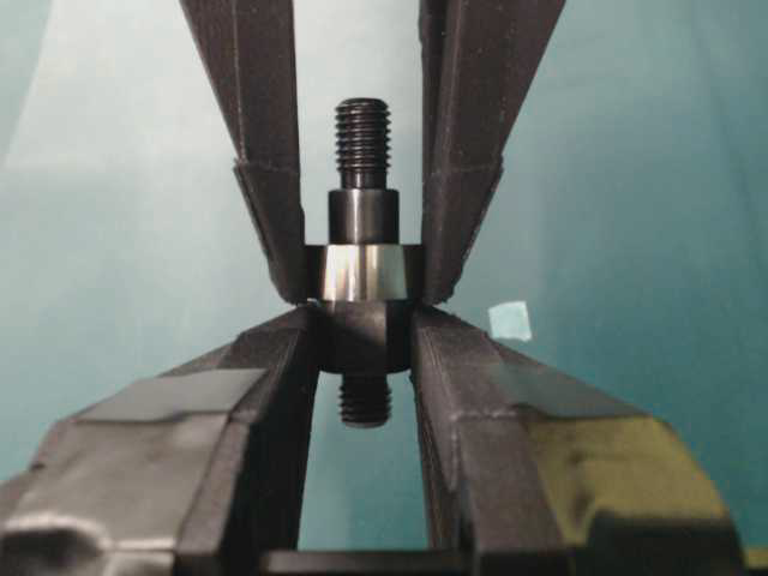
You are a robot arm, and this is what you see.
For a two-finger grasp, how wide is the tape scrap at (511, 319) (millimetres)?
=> 12 millimetres
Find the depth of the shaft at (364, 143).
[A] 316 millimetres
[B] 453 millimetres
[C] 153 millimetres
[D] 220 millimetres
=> [C]
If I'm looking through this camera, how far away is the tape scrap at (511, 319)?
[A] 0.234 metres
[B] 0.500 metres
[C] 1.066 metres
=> [A]
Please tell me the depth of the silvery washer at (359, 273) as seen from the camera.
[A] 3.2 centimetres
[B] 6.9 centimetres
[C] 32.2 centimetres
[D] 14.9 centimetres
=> [D]
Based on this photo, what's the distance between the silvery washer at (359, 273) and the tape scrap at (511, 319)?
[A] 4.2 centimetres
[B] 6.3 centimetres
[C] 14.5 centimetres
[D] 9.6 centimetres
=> [D]
